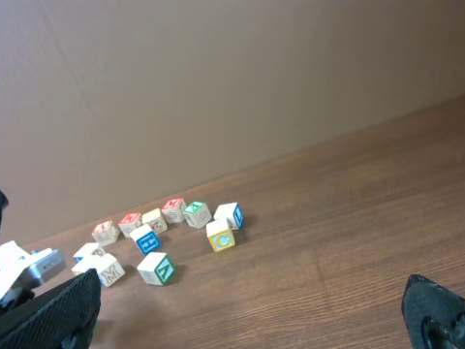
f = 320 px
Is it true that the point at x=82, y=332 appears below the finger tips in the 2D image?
Yes.
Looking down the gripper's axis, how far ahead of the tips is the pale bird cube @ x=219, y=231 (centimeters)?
About 27.8 cm.
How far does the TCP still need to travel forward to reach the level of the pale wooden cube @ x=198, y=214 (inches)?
About 13.7 in.
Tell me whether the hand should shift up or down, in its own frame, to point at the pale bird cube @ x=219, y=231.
Down.
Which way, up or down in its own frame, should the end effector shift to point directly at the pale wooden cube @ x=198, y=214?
Down.
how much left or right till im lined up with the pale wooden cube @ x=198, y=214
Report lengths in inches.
Left: 3.4 in.
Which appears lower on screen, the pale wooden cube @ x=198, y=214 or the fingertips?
The fingertips.
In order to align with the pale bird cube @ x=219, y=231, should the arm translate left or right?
Left.
